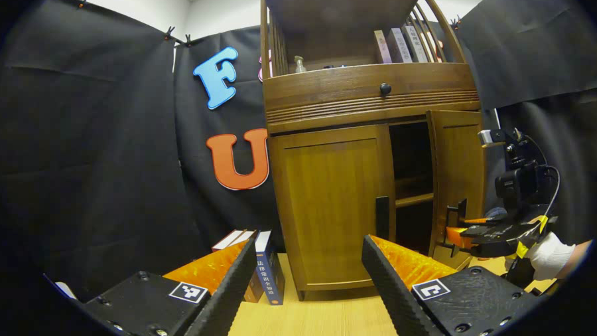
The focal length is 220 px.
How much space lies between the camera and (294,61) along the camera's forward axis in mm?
781

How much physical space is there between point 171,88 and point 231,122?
40.6cm

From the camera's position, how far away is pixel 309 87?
438mm

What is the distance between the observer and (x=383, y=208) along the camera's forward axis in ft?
1.432

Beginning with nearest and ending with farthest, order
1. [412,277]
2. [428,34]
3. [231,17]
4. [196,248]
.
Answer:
[412,277] → [428,34] → [196,248] → [231,17]

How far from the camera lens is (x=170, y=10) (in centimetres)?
96.3

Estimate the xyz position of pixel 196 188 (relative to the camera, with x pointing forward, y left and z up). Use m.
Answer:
(0.987, 0.516, -0.126)

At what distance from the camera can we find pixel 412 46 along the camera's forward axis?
56.2 cm

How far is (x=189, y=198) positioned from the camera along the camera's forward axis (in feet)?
3.278

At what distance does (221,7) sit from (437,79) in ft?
5.260

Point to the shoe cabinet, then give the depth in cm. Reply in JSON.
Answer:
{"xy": [355, 138], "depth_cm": 43.6}

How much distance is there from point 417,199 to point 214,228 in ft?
3.125

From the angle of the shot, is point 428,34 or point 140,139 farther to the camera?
point 140,139

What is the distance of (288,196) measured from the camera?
479mm

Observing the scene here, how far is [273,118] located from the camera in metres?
0.455

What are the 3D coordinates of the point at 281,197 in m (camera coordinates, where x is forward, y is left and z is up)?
(0.482, 0.039, -0.077)

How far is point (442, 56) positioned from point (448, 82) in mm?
210

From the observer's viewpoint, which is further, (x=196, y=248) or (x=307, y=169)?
(x=196, y=248)
